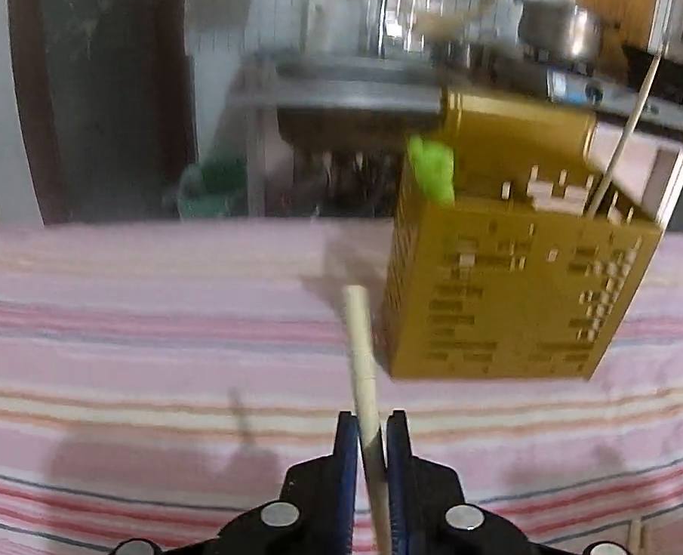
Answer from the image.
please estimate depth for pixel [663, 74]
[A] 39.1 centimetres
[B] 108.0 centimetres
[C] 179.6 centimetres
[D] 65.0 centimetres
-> B
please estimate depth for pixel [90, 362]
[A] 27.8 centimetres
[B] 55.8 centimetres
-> A
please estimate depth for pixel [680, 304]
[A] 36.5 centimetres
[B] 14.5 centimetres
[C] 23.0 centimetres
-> A
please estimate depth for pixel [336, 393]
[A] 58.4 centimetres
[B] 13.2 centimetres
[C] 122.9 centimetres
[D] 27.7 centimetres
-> D
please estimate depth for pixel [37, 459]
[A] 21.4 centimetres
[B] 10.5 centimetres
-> A
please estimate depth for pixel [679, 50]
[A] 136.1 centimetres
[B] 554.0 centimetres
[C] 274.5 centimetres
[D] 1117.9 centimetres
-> A
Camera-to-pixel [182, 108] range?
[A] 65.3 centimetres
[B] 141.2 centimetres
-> B
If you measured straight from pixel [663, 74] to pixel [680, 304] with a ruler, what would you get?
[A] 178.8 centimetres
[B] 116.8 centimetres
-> B
